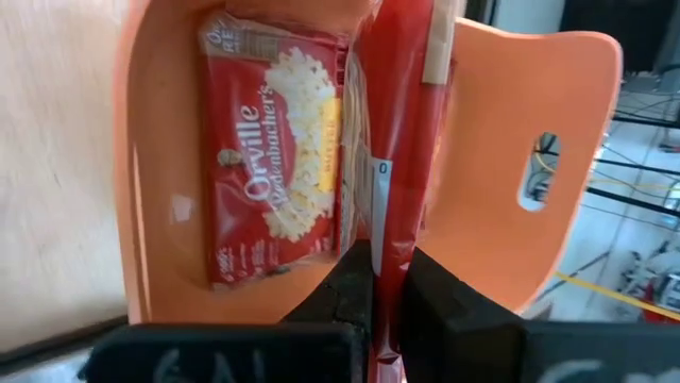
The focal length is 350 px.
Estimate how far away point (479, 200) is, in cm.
29.2
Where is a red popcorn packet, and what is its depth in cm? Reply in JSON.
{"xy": [274, 67], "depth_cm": 18.5}
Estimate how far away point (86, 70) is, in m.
0.153
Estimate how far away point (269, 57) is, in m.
0.182
